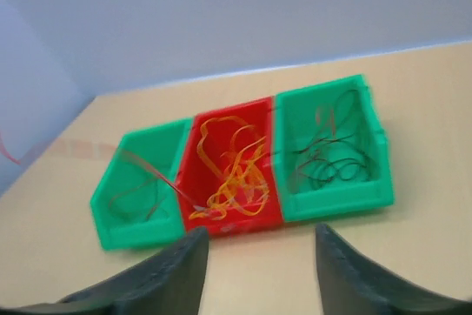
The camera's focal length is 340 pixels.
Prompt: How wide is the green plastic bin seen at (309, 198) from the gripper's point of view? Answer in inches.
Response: about 4.7 in

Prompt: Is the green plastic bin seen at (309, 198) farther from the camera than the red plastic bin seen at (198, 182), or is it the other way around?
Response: the red plastic bin

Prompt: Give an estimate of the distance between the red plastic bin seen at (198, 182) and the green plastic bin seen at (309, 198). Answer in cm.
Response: about 15.2 cm

